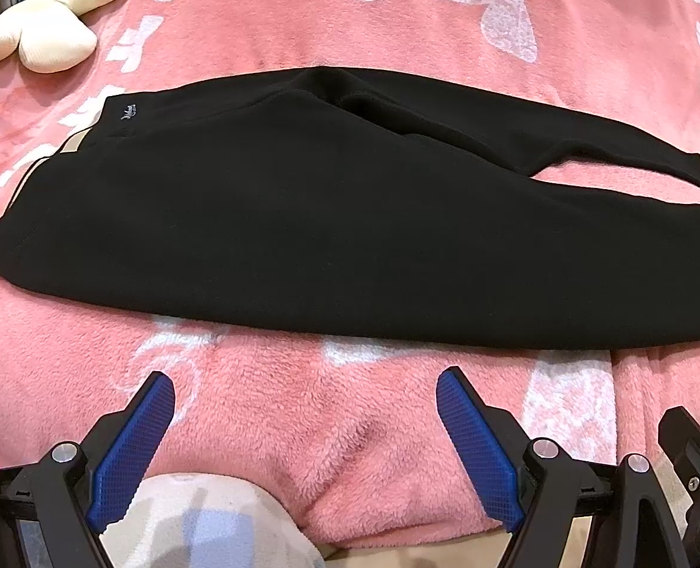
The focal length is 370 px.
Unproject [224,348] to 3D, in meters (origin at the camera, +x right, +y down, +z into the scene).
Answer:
(-0.059, 0.031, 0.166)

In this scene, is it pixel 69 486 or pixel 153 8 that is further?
pixel 153 8

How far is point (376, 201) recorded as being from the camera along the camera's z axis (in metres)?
0.22

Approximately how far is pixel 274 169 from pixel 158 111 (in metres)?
0.24

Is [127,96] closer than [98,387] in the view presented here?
No

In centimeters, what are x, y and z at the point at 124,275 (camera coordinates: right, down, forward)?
(-12.3, -0.4, 17.5)

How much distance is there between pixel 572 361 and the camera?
0.17 m

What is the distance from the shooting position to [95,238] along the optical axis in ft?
0.63

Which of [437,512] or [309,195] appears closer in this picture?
[437,512]

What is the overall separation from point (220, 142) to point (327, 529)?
0.864 feet

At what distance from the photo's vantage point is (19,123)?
34.5cm

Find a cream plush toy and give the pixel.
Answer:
(38, 25)

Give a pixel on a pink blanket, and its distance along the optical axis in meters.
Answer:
(283,3), 0.417 meters

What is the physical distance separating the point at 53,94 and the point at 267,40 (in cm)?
37.6

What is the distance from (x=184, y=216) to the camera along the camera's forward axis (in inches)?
7.97

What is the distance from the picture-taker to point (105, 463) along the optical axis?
61 millimetres

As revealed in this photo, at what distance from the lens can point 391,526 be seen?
0.15 metres

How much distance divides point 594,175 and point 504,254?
218 mm

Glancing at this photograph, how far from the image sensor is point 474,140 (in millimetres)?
304
